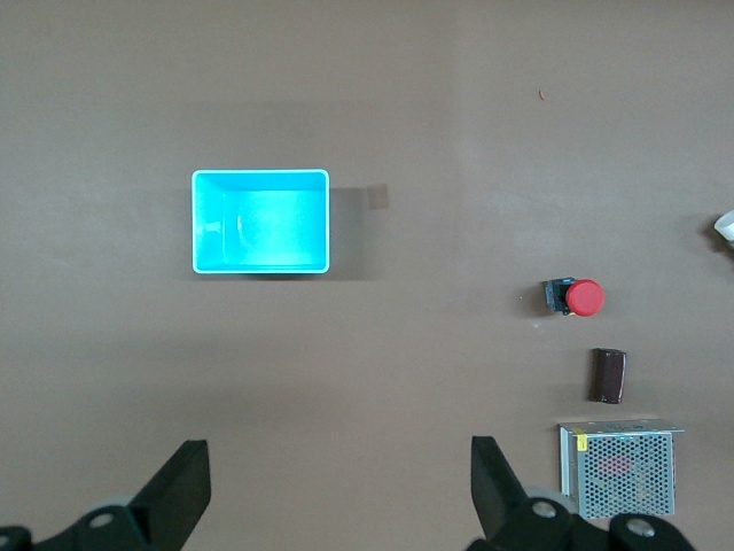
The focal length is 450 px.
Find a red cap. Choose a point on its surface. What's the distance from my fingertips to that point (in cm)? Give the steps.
Where the fingertips would meet: at (342, 448), depth: about 16.4 cm
Red cap: at (585, 297), depth: about 45.6 cm
Forward = object depth - fingertip depth = 45.6 - 16.4 = 29.2 cm
Right of the fingertips: about 23.2 cm
Down from the fingertips: about -4.4 cm
Straight-line distance = sqrt(forward^2 + right^2 + down^2) = sqrt(29.2^2 + 23.2^2 + (-4.4)^2) = 37.6 cm
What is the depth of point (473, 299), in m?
0.534
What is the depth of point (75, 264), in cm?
53.5
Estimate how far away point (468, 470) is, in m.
0.539
